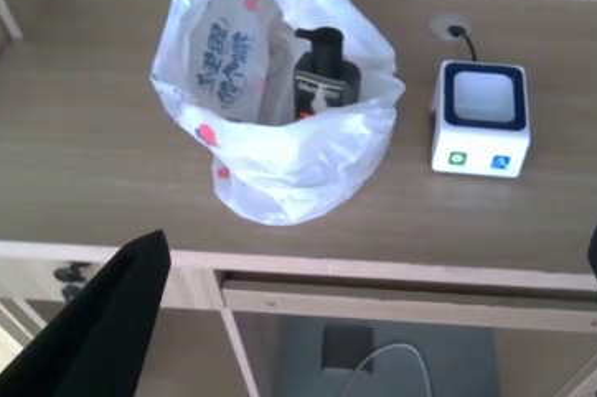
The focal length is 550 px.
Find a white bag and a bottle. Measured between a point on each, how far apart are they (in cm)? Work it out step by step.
White bag: pixel (291, 167), depth ≈ 50.1 cm
Bottle: pixel (324, 74), depth ≈ 52.7 cm
Difference across the image ≈ 9.9 cm
Depth difference = 52.7 - 50.1 = 2.6 cm
Straight-line distance = sqrt(difference across the image^2 + depth difference^2) = sqrt(9.9^2 + 2.6^2) = 10.2 cm
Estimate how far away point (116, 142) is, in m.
0.620
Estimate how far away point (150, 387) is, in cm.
109.6
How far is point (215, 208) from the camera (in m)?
0.566
